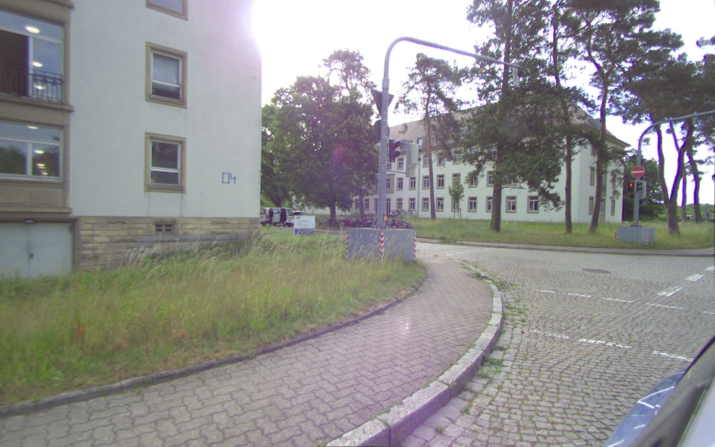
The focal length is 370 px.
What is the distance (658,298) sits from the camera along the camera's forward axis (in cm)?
700

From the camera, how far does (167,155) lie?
1796 cm

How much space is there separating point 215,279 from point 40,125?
11.8 meters

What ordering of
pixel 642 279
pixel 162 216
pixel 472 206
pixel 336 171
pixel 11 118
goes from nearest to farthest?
pixel 642 279, pixel 11 118, pixel 162 216, pixel 336 171, pixel 472 206

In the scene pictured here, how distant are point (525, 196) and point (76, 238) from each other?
156 ft

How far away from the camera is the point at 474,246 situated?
17.7m

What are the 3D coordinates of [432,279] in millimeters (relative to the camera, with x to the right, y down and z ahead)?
(1841, 1326, 8474)

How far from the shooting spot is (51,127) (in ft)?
42.5

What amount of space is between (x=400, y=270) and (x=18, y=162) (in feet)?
93.3

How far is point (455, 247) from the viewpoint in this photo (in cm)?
1717

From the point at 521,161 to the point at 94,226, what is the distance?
65.6 feet

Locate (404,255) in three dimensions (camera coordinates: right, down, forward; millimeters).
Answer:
(1390, 925, 9886)

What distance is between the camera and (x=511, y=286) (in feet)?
29.5

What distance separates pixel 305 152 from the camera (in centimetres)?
3020

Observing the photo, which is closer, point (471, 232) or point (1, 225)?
point (1, 225)

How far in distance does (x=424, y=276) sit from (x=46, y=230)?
43.9 feet

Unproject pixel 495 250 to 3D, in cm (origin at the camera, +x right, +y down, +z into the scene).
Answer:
(614, 131, 1596)

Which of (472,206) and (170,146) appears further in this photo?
(472,206)

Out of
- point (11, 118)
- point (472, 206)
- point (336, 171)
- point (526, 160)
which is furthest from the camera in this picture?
point (472, 206)

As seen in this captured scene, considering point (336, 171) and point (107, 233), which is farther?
point (336, 171)

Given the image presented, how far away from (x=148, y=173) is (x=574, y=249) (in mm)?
19173

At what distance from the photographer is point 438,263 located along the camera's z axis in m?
11.2

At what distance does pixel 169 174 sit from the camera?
711 inches
